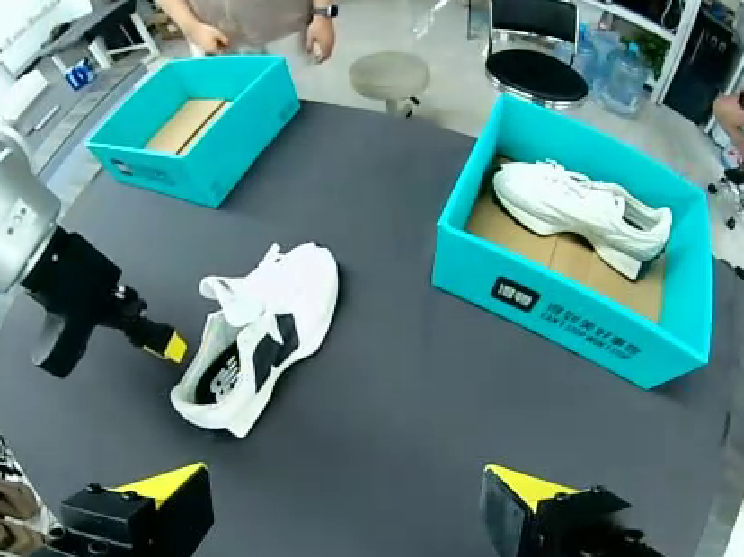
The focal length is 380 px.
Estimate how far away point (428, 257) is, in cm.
53.5
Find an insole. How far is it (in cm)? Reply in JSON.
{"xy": [218, 381], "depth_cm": 47.2}
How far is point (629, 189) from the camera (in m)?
0.460
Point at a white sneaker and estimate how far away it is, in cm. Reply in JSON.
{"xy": [270, 324], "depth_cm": 44.8}
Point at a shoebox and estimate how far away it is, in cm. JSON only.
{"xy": [646, 327], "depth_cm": 32.1}
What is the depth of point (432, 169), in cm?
58.9
